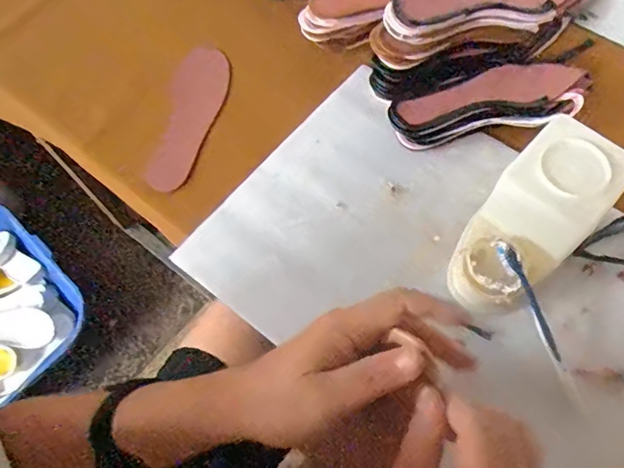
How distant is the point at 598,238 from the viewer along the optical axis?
20.82 inches

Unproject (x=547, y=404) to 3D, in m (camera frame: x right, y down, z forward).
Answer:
(0.229, 0.165, 0.441)

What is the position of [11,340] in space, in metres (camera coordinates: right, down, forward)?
(-0.683, 0.245, 1.139)

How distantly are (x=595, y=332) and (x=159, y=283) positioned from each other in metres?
1.039

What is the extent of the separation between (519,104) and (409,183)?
16.6 centimetres

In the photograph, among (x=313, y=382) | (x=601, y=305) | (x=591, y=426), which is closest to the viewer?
(x=313, y=382)

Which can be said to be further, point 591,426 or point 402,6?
point 402,6

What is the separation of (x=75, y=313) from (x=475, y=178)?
98.2cm

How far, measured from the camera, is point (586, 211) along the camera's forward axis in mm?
438

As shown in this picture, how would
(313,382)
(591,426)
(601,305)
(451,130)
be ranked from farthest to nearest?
(451,130) → (601,305) → (591,426) → (313,382)

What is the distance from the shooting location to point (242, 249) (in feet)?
1.923

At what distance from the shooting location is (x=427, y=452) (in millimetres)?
276

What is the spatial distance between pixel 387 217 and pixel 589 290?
0.793 ft

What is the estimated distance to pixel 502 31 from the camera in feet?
1.915

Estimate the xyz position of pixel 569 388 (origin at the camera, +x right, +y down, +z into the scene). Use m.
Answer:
(0.254, 0.152, 0.444)

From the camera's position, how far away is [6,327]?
1149mm

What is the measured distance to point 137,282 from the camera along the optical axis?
1253mm

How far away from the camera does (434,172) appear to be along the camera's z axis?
58.3 centimetres

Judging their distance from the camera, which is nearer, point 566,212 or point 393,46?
point 566,212

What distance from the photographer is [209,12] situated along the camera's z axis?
828 millimetres

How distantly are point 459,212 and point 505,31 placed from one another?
0.244 metres

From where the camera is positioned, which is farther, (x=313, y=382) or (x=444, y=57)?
(x=444, y=57)

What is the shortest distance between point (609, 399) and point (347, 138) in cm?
41.3
